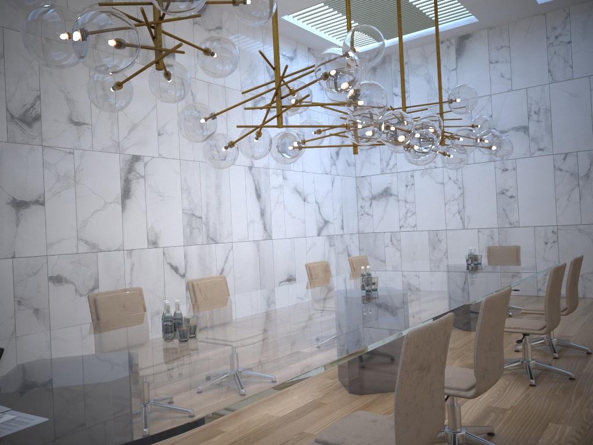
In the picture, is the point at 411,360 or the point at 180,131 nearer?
the point at 411,360

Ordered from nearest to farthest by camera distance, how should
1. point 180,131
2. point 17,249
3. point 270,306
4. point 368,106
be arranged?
point 368,106 < point 180,131 < point 270,306 < point 17,249

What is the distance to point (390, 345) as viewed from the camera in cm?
434

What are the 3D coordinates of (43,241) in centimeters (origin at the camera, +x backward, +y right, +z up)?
(-580, -286, -22)

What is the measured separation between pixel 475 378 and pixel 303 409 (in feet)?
4.79

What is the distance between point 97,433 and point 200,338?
4.29ft

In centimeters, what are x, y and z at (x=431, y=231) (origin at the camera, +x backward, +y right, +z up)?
(-1040, 273, -18)

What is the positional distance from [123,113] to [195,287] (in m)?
3.13

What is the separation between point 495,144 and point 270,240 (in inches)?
174

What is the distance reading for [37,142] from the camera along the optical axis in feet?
19.0

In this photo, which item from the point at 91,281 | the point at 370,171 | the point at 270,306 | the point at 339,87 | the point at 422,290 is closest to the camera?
the point at 339,87

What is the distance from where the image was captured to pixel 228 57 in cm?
334

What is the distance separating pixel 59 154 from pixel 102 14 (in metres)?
4.35

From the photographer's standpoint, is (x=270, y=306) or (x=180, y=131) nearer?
(x=180, y=131)

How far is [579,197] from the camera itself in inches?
346

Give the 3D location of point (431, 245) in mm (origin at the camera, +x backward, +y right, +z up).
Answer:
(-10404, 2728, -475)

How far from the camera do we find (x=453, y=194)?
10.1 m

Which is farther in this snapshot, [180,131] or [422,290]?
[422,290]

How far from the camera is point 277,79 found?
3.67m

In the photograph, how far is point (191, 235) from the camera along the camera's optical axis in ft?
24.8

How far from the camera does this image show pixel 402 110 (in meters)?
5.82

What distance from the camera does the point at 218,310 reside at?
12.6 feet

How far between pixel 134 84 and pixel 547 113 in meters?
6.95
